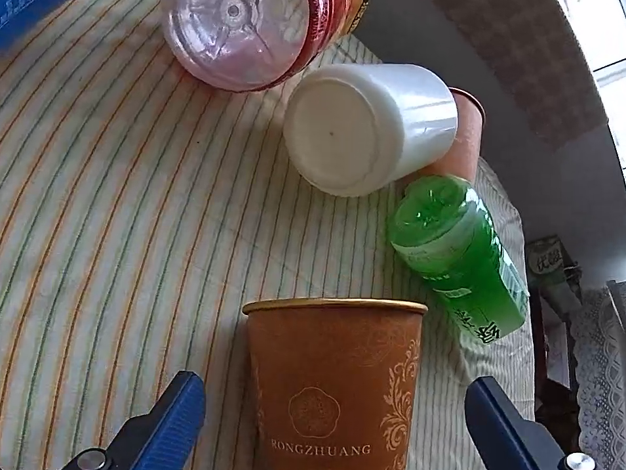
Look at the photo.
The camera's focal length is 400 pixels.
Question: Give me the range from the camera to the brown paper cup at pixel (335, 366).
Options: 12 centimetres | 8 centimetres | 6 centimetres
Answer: 12 centimetres

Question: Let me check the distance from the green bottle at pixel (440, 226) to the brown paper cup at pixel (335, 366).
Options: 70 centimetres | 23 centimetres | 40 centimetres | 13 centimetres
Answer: 13 centimetres

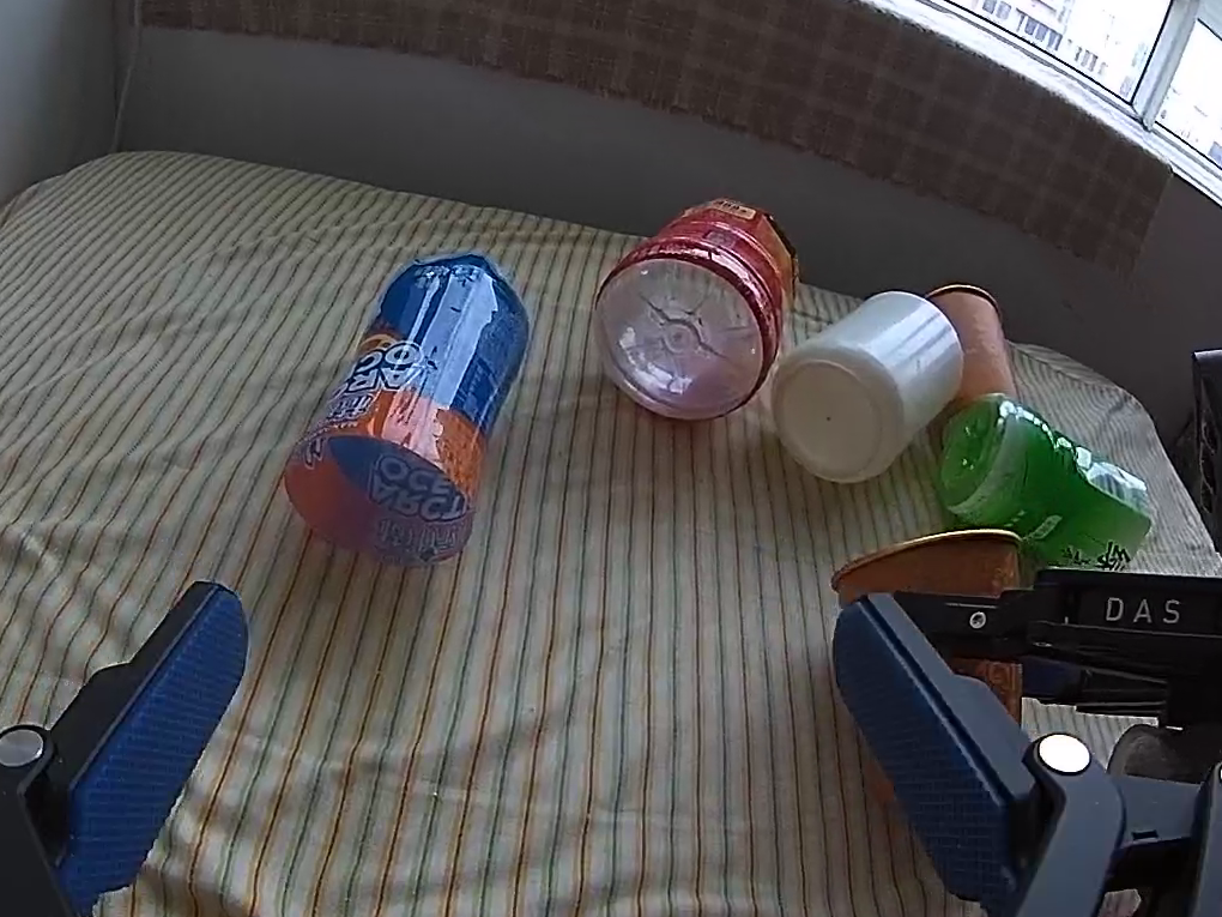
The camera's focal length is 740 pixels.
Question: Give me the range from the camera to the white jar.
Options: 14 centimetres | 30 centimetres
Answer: 30 centimetres

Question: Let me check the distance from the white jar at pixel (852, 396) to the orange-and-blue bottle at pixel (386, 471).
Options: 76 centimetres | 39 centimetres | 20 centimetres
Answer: 20 centimetres

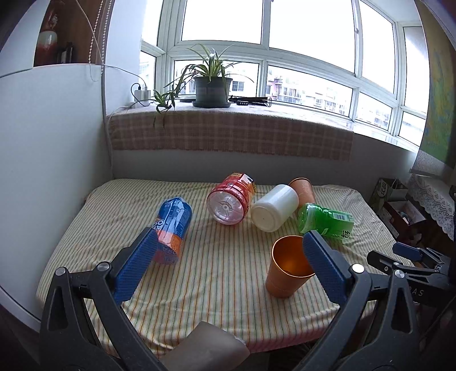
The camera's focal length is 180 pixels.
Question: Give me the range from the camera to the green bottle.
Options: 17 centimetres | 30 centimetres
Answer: 30 centimetres

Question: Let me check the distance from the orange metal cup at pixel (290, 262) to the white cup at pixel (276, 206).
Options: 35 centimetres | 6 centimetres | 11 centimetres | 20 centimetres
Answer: 11 centimetres

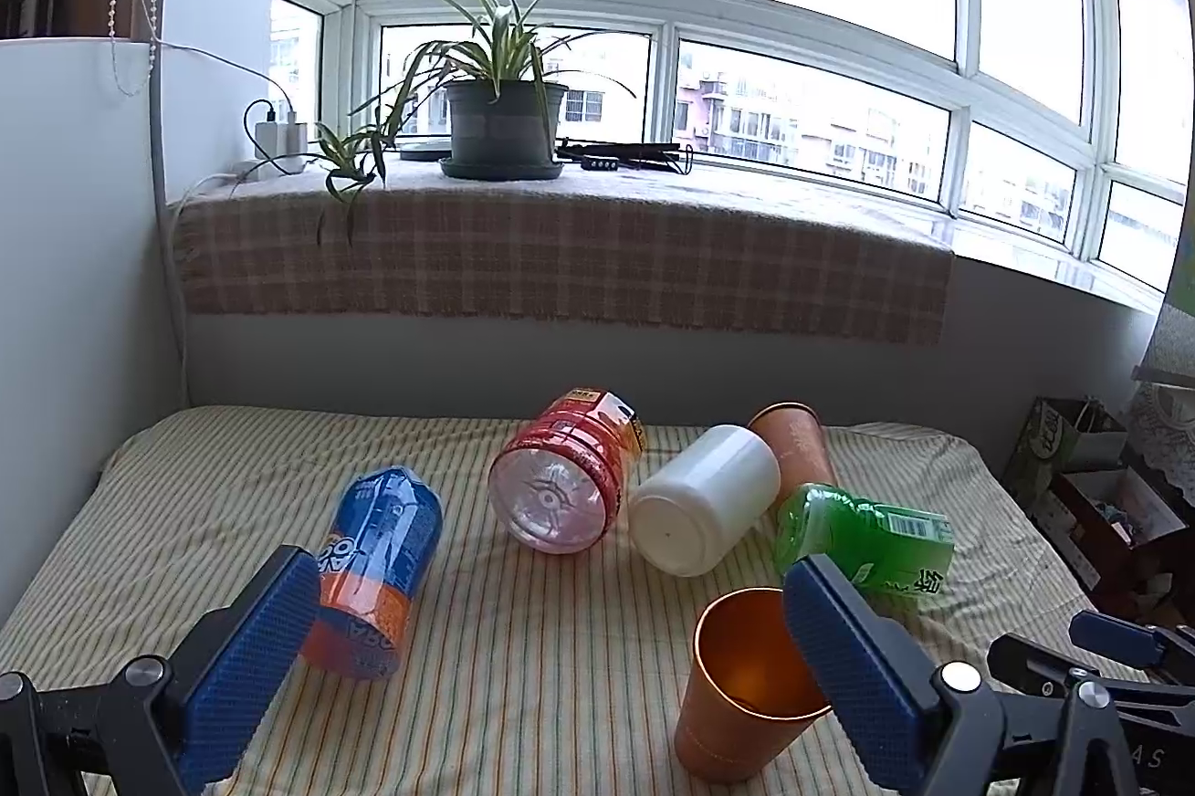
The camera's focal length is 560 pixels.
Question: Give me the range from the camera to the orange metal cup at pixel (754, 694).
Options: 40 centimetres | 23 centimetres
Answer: 23 centimetres

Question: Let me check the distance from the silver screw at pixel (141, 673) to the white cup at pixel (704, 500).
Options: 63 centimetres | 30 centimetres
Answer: 30 centimetres

